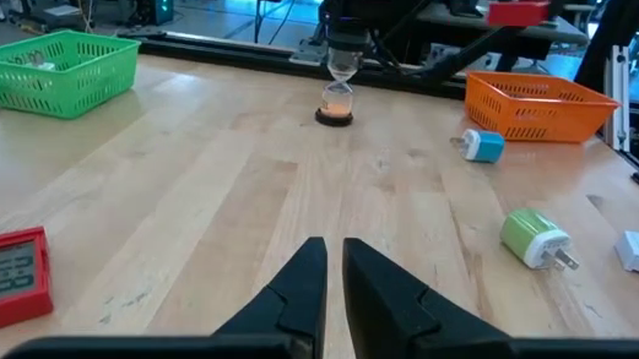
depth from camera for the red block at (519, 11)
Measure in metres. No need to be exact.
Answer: 0.33 m
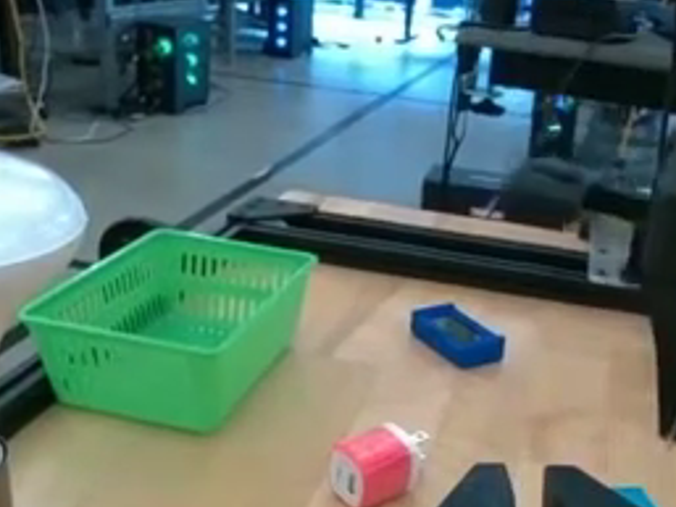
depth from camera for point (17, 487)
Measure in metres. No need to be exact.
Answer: 0.40 m
